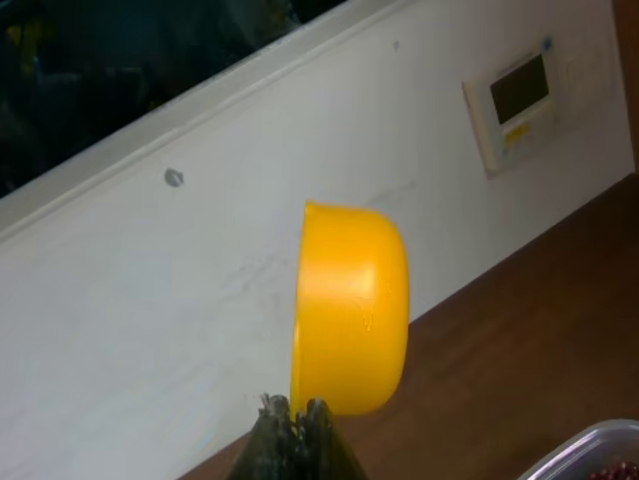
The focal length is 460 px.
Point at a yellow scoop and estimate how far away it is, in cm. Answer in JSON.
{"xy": [352, 310], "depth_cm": 10.7}
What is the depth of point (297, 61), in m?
0.465
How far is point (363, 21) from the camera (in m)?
0.472
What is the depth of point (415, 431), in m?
0.498
